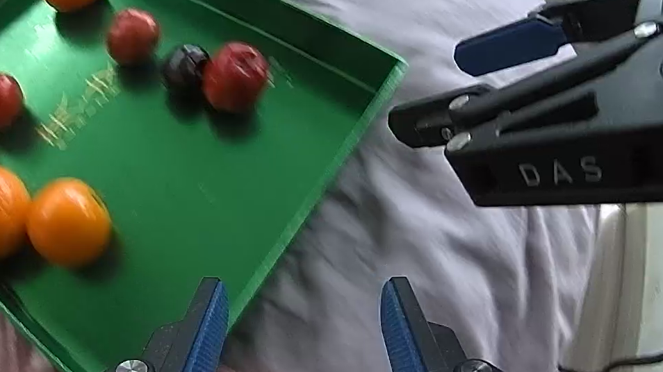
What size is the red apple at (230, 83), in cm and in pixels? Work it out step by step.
True size ≈ 3.7 cm
Edge pixels: (216, 108), (253, 47)
Apparent size = √((253 - 216)² + (108 - 47)²) = 71 px
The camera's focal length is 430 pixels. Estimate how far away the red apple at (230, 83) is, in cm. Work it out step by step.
Depth = focal length × true size / apparent size = 430 × 3.7 / 71 = 22.4 cm
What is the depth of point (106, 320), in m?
0.167
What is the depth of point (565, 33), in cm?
13.5
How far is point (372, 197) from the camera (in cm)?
21.1
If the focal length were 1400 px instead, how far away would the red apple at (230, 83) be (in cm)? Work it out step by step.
Depth = focal length × true size / apparent size = 1400 × 3.7 / 71 = 73.0 cm
